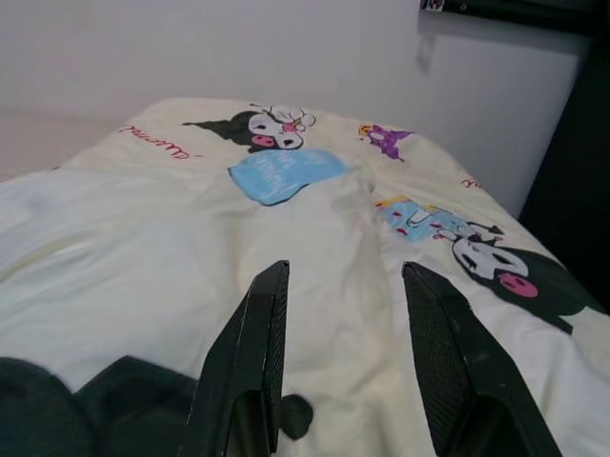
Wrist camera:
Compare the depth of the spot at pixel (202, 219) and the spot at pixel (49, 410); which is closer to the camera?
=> spot at pixel (49, 410)
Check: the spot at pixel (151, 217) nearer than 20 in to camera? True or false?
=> true
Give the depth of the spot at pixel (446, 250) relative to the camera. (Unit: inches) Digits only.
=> 17.0
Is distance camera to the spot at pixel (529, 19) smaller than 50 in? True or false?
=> true
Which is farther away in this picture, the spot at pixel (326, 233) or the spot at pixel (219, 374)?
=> spot at pixel (326, 233)
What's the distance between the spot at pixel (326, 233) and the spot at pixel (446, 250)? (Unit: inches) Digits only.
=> 8.7
